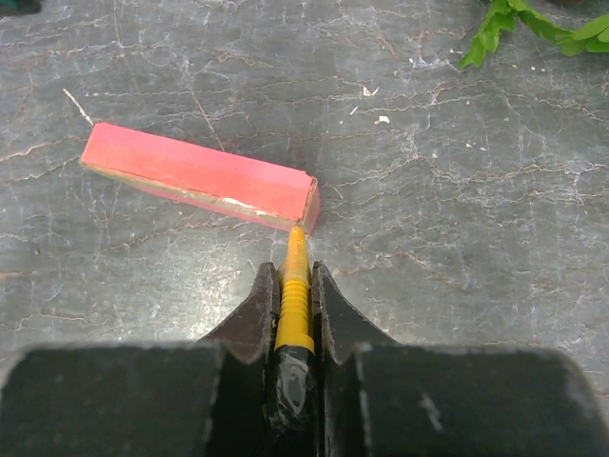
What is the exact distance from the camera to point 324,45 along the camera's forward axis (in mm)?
287

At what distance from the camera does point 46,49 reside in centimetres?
30.2

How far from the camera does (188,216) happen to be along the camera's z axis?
0.910ft

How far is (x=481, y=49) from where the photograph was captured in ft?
0.85

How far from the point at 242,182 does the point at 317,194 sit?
0.158 ft

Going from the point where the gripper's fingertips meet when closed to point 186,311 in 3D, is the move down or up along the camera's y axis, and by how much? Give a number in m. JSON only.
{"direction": "down", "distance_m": 0.042}

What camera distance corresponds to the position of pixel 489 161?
0.27 metres

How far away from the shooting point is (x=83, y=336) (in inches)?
10.70

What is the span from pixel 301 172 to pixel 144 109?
0.17m

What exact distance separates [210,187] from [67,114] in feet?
0.60

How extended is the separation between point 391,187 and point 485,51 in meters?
0.13

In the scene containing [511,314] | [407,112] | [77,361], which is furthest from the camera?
[407,112]

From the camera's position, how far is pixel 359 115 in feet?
0.91

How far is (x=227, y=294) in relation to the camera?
268 mm

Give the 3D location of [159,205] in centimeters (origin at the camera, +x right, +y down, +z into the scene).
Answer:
(-10.8, -1.8, 28.0)

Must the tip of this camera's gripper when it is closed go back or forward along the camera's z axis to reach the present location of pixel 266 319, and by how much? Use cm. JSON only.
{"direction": "back", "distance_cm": 5.6}

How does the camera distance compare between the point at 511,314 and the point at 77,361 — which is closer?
the point at 77,361

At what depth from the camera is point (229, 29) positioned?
294 mm

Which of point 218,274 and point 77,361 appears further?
point 218,274

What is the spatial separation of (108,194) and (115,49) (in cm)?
12.0

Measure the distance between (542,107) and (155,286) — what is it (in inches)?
12.34

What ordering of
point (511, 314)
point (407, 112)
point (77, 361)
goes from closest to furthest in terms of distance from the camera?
point (77, 361)
point (511, 314)
point (407, 112)

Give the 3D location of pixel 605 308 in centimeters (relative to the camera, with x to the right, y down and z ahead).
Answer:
(20.6, 5.4, 25.1)

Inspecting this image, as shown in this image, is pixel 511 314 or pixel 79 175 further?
pixel 79 175

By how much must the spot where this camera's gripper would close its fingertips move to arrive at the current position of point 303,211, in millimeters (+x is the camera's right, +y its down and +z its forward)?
(2, -27, 43)

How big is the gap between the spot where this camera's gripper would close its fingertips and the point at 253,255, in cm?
12.6

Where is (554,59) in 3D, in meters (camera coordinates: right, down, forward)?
(0.187, -0.126, 0.274)
